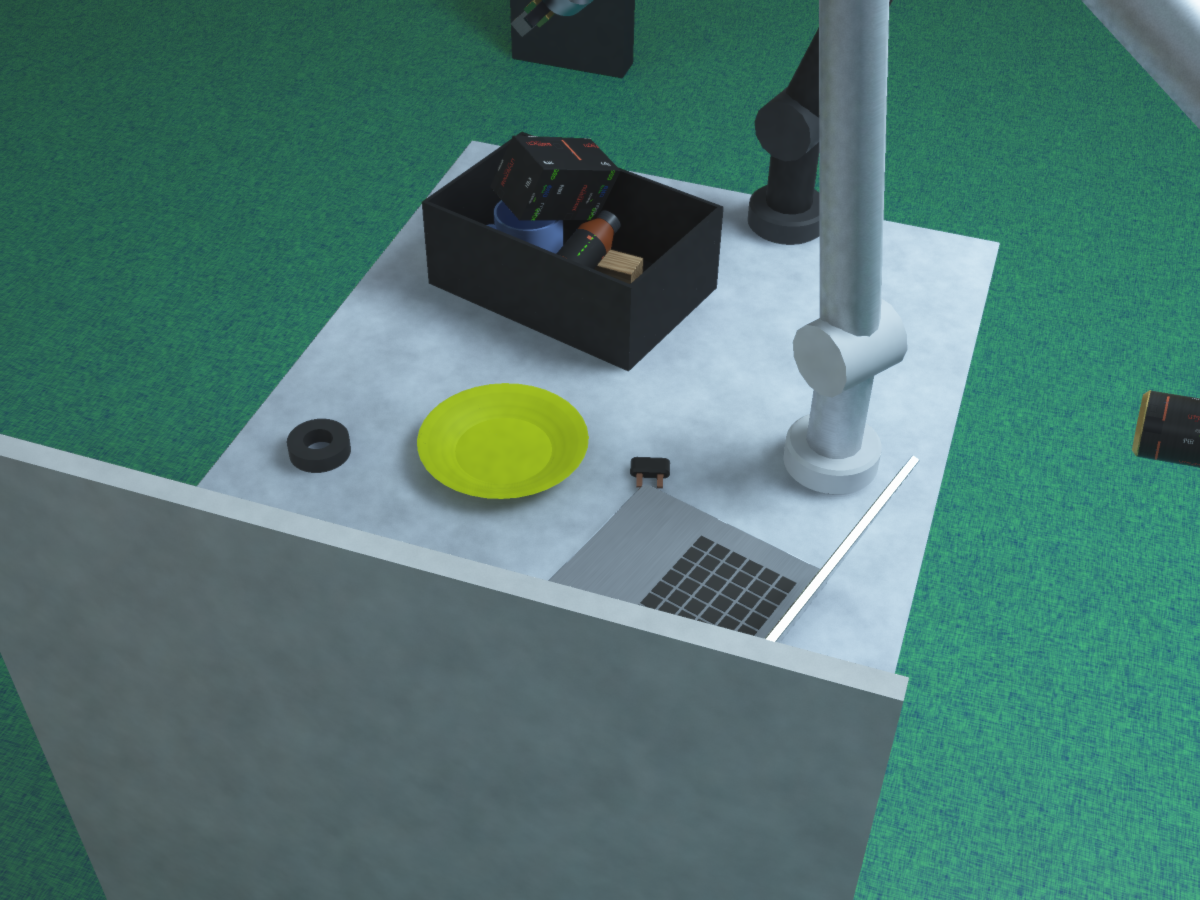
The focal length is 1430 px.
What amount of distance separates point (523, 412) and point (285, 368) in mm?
1570

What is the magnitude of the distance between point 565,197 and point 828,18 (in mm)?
522

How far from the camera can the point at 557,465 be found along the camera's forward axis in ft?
5.011

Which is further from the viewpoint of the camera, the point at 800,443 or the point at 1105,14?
the point at 800,443

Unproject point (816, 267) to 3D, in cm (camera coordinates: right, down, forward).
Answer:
(27.6, -23.3, 181.6)

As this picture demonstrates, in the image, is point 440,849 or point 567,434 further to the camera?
point 567,434

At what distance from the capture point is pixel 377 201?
3.521m

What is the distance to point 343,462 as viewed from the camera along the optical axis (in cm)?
154.0

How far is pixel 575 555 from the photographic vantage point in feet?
4.687

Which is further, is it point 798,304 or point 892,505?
point 798,304

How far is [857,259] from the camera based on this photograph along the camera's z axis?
1.348 metres

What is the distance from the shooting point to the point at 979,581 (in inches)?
103.04

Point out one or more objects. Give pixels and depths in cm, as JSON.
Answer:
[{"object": "plug", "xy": [650, 469], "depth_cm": 152.0}, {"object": "box", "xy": [554, 178], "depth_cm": 165.2}]

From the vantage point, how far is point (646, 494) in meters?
1.494

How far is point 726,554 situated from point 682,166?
93.59 inches

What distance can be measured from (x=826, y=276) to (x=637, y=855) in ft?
1.896

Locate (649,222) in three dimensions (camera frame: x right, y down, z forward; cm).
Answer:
(6.2, -28.4, 177.7)

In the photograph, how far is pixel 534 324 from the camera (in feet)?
5.607
